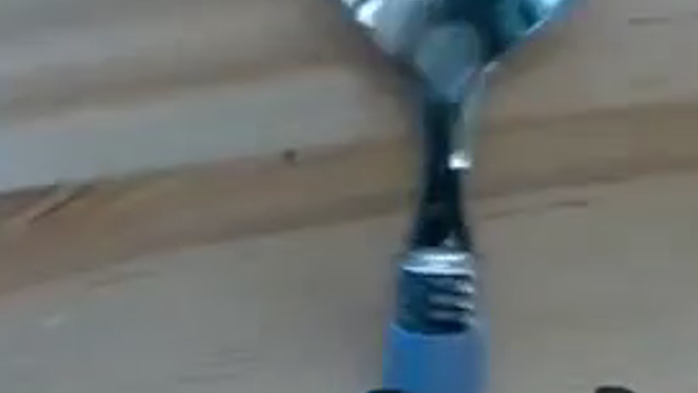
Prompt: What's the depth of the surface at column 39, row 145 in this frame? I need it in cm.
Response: 11.2 cm

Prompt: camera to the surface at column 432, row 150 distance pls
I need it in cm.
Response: 10.7 cm

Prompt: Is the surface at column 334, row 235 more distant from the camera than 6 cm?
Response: yes

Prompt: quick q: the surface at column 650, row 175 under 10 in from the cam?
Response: yes

